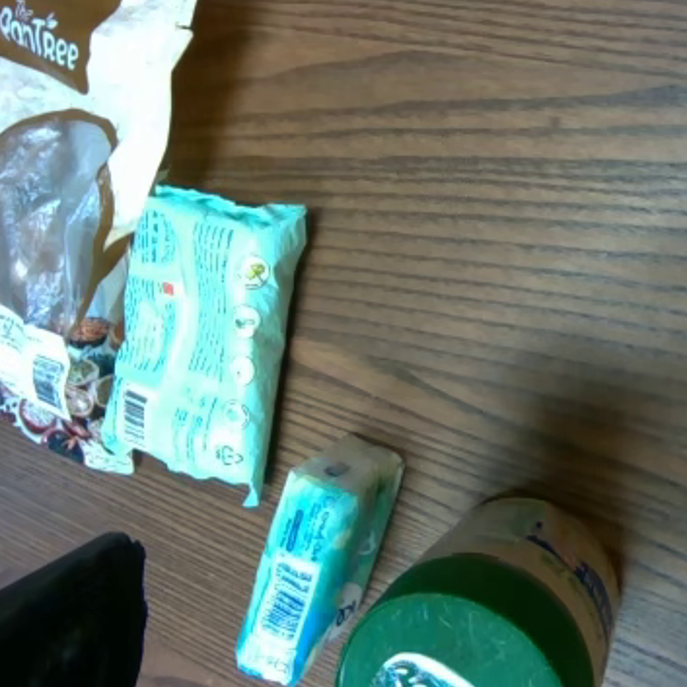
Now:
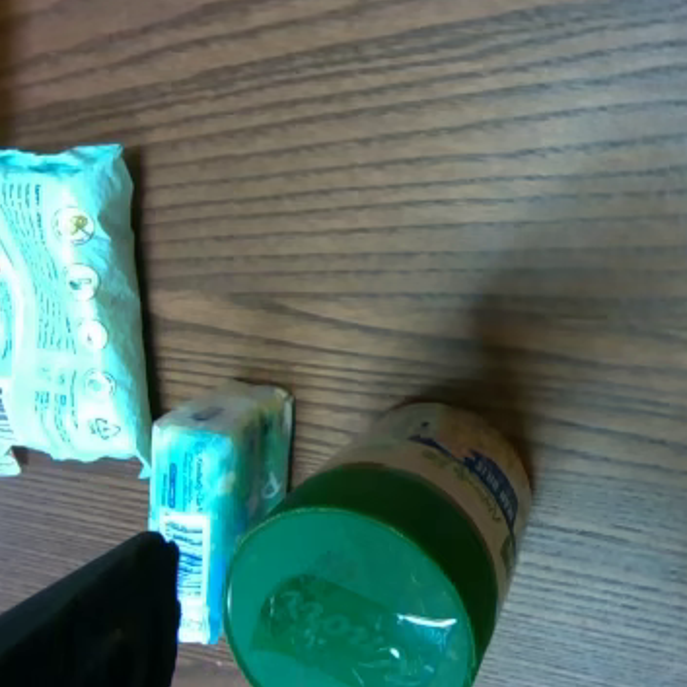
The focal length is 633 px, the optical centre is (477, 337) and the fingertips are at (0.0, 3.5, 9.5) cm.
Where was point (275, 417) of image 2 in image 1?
[389, 480]
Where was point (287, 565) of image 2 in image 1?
[409, 642]
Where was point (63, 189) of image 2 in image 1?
[251, 239]
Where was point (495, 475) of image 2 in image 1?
[599, 590]
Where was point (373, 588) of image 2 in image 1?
[488, 683]
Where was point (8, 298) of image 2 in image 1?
[172, 320]
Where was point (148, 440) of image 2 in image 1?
[273, 479]
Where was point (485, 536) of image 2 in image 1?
[590, 652]
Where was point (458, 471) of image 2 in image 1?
[571, 581]
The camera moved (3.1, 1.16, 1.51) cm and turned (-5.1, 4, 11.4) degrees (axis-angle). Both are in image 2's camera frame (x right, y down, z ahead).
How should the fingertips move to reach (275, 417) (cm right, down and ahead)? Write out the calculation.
Same point in image 1: (389, 480)
Lens distortion: small
Corrected for the turn = (389, 480) rotated by (5.1, -4, -11.4) degrees = (370, 442)
Shift in x = 370 − 275 = 95 px
Pixels from centre = 370 − 477 = -107 px
Depth = (focal length × move right − pixels from centre × move ahead) / shift = (633 × 3.1 − (-107) × 1.51) / 95 = (1962.3 − (-161.57)) / 95 = 2123.87 / 95 = 22.4 cm
Right of the camera = (x − centre x) × depth / focal length = (275 − 477) × 22.4 / 633 = -7.1 cm
Down from the camera = (y − centre y) × depth / focal length = (417 − 337) × 22.4 / 633 = 2.8 cm
Offset = (right, down, depth) − fingertips = (-7.1, 2.8, 22.4) − (0.0, 3.5, 9.5) = (-7.1, -0.7, 12.9) cm
Between the fingers? no
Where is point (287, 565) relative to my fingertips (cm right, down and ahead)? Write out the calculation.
Same point in image 1: (409, 642)
Lens distortion: small
Corrected for the turn = (409, 642) rotated by (5.1, -4, -11.4) degrees = (422, 589)
Shift in x = 422 − 287 = 135 px
Pixels from centre = 422 − 477 = -55 px
Depth = (focal length × move right − pixels from centre × move ahead) / shift = (633 × 3.1 − (-55) × 1.51) / 135 = (1962.3 − (-83.05)) / 135 = 2045.35 / 135 = 15.2 cm
Right of the camera = (x − centre x) × depth / focal length = (287 − 477) × 15.2 / 633 = -4.6 cm
Down from the camera = (y − centre y) × depth / focal length = (565 − 337) × 15.2 / 633 = 5.5 cm
Offset = (right, down, depth) − fingertips = (-4.6, 5.5, 15.2) − (0.0, 3.5, 9.5) = (-4.6, 2.0, 5.7) cm
Between the fingers? no
